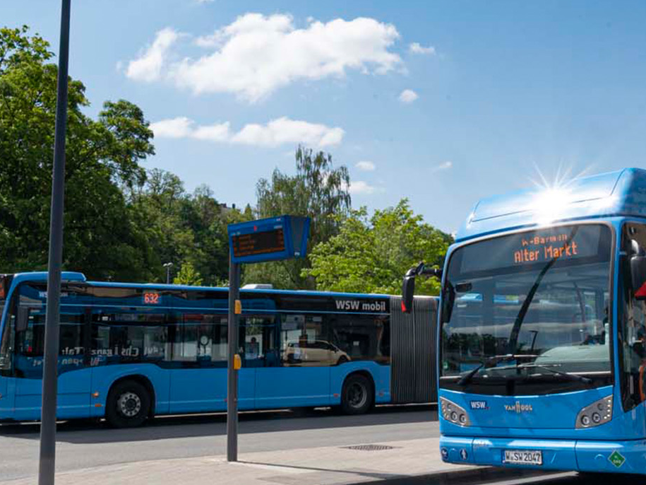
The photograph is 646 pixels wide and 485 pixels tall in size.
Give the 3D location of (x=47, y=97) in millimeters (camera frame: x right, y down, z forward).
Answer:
(-10243, -5386, 35924)

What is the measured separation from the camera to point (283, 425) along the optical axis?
738 inches

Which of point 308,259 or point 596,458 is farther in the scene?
point 308,259

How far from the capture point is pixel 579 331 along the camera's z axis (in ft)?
29.0

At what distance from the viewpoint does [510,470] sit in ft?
37.6

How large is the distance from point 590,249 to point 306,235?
148 inches

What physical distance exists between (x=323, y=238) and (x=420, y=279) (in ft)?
46.9

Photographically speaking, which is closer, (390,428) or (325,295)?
(390,428)

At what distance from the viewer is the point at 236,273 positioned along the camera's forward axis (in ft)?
40.4

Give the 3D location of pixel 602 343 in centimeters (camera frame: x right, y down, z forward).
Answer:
(261, 95, 861)

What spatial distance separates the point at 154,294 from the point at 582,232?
11.4 meters

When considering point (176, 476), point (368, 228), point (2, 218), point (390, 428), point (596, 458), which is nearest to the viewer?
point (596, 458)

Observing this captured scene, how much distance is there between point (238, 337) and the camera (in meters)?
19.7

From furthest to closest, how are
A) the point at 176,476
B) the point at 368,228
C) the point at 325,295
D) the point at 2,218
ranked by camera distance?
the point at 368,228, the point at 2,218, the point at 325,295, the point at 176,476

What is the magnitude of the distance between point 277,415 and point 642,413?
1439cm

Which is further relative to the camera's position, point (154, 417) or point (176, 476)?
point (154, 417)

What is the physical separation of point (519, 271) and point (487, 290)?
1.46 feet

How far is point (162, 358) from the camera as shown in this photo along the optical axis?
18794mm

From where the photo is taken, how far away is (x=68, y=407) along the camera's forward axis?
17.6 m

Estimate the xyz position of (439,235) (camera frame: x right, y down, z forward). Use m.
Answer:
(6.27, -0.36, 50.14)

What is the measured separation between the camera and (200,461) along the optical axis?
12082mm

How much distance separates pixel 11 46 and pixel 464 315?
33.4 metres

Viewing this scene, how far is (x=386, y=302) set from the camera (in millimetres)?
22368
